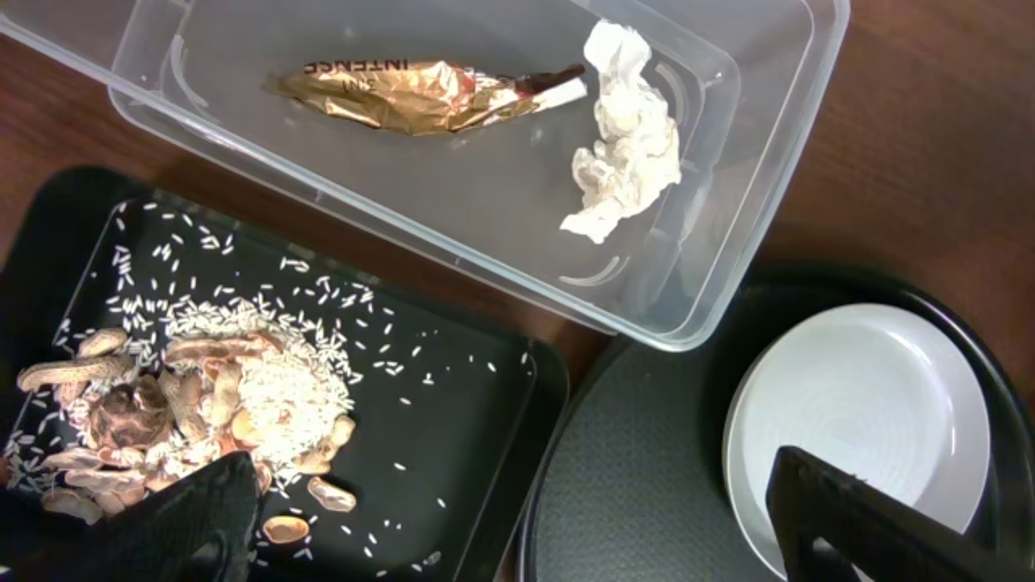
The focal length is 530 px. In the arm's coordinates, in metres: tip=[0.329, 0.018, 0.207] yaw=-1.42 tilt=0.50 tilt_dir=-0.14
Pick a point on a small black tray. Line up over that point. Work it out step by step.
Small black tray: pixel (464, 438)
Where the gripper would land: (459, 355)
Error right in the picture ≈ 0.005 m
Error up in the picture ≈ -0.049 m
Picture right, in the arm's axes = (cos(yaw), sin(yaw)) = (cos(-1.42), sin(-1.42)) = (0.150, -0.989)
Picture up, in the arm's axes = (-sin(yaw), cos(yaw)) = (0.989, 0.150)
Move = error right × picture right + error up × picture up = 0.005 × (0.150, -0.989) + (-0.049) × (0.989, 0.150) = (-0.048, -0.012) m
Target = tip + move = (0.329, 0.018) + (-0.048, -0.012) = (0.281, 0.006) m
Distance to move = √((-0.048)² + (-0.012)²) = 0.049 m
Lined up already (within 0.02 m)? 0.049 ≥ 0.02, so no
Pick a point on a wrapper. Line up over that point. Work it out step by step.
Wrapper: pixel (418, 97)
Where the gripper would land: (459, 355)
Error right in the picture ≈ -0.025 m
Error up in the picture ≈ 0.139 m
Picture right, in the arm's axes = (cos(yaw), sin(yaw)) = (cos(-1.42), sin(-1.42)) = (0.150, -0.989)
Picture up, in the arm's axes = (-sin(yaw), cos(yaw)) = (0.989, 0.150)
Move = error right × picture right + error up × picture up = -0.025 × (0.150, -0.989) + 0.139 × (0.989, 0.150) = (0.134, 0.046) m
Target = tip + move = (0.329, 0.018) + (0.134, 0.046) = (0.463, 0.064) m
Distance to move = √(0.134² + 0.046²) = 0.142 m
Lined up already (within 0.02 m)? 0.142 ≥ 0.02, so no
